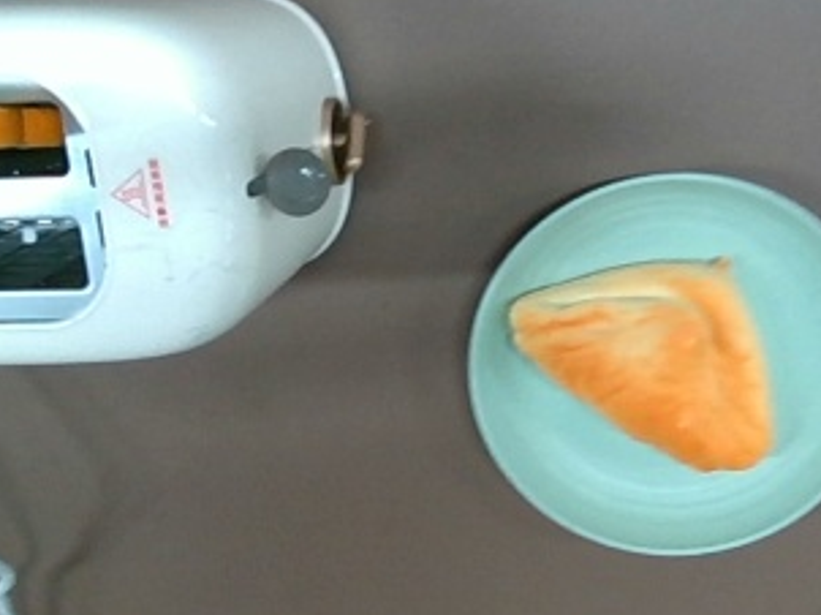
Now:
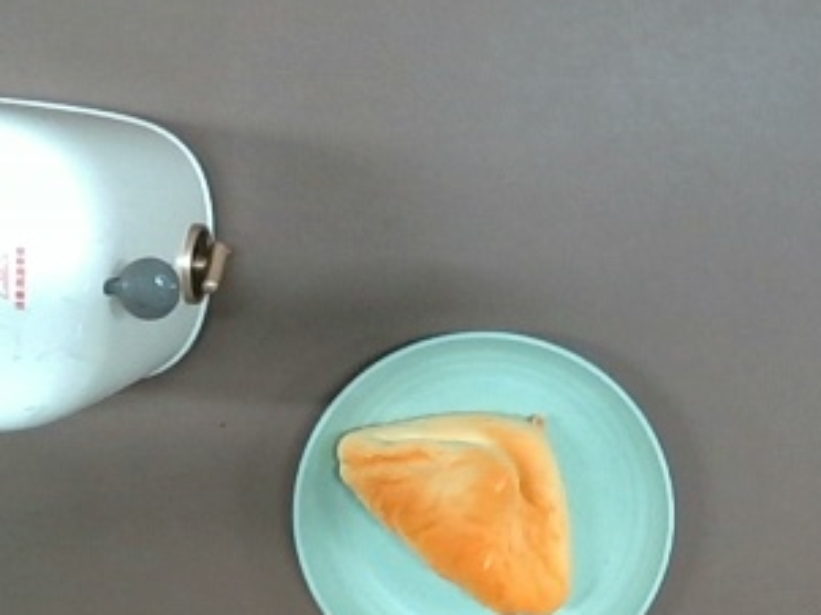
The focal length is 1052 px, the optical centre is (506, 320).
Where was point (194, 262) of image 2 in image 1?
[333, 140]
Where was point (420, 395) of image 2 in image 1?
[590, 251]
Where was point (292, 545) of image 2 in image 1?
[473, 420]
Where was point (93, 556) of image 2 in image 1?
[276, 448]
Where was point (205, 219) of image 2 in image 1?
[336, 90]
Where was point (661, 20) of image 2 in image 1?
out of view
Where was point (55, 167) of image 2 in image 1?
[174, 64]
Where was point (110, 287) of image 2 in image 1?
[253, 188]
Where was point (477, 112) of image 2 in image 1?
out of view
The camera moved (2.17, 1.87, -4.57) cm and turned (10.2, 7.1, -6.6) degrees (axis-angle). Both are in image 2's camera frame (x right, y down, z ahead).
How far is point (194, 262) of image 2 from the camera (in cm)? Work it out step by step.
In image 1: (333, 140)
Lens distortion: small
With the camera's turn undone = (333, 140) rotated by (-10.2, -7.1, 6.6) degrees = (211, 300)
Shift in y = 300 - 262 = 38 px
Pixels from centre = 300 - 320 = -20 px
Depth = (focal length * move down - pixels from centre * move ahead) / shift = (1052 * 1.87 - (-20) * (-4.57)) / 38 = (1967.24 - 91.4) / 38 = 1875.84 / 38 = 49.4 cm
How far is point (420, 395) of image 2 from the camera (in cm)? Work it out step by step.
In image 1: (590, 251)
Lens distortion: small
With the camera's turn undone = (590, 251) rotated by (-10.2, -7.1, 6.6) degrees = (456, 441)
Shift in y = 441 - 395 = 46 px
Pixels from centre = 441 - 320 = 121 px
Depth = (focal length * move down - pixels from centre * move ahead) / shift = (1052 * 1.87 - 121 * (-4.57)) / 46 = (1967.24 - (-552.97)) / 46 = 2520.21 / 46 = 54.8 cm
